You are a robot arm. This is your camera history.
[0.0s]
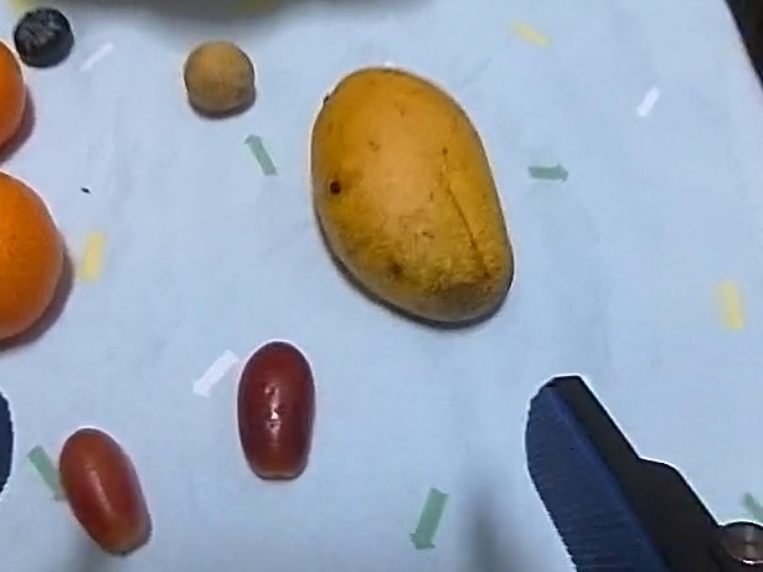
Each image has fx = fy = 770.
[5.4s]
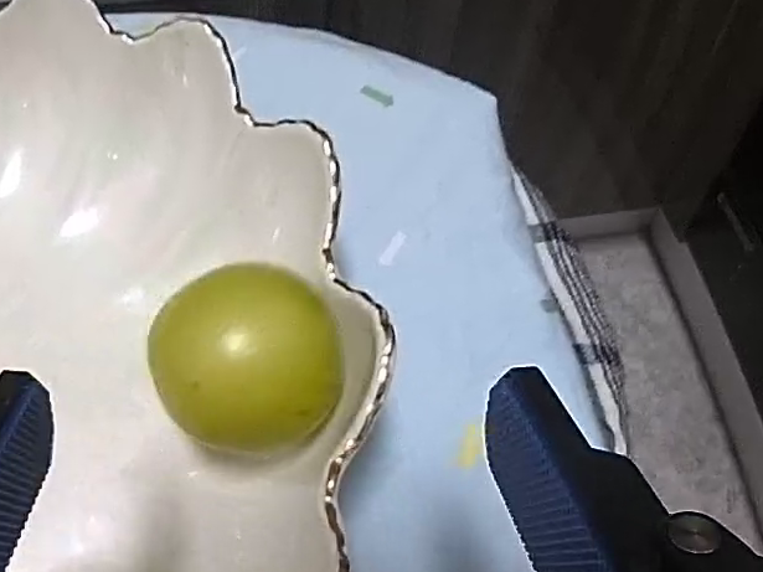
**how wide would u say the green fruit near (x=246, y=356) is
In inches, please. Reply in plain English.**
Width-wise, the green fruit near (x=246, y=356) comes in at 1.9 inches.

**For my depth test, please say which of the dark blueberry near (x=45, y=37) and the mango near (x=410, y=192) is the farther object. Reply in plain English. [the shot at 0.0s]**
Of the pair the dark blueberry near (x=45, y=37) and the mango near (x=410, y=192), the one farther out is the dark blueberry.

